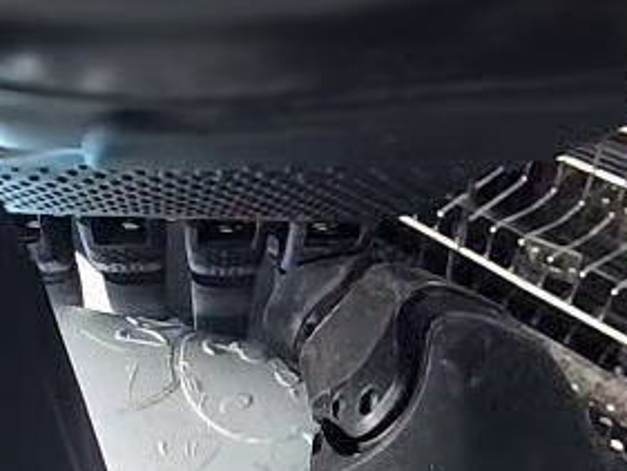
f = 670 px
Could you estimate how far the spot at pixel <313, 126> is from the camera in inches?
=> 2.5
Could you figure out which of the spot at pixel <402, 181> and the spot at pixel <56, 72> is farther away?
=> spot at pixel <402, 181>
What's the straight distance from the spot at pixel <16, 264> over to the spot at pixel <402, 181> in inches?
=> 1.7
What is the distance between the camera and the spot at pixel <7, 293> in inches?
=> 2.4
What's the z-distance of the spot at pixel <56, 436> from the camera in inches?
=> 2.6
Quick one: depth of the spot at pixel <41, 181> in inches?
=> 3.0
What's the distance to the spot at pixel <16, 264> from the camera position in inches?
=> 2.5
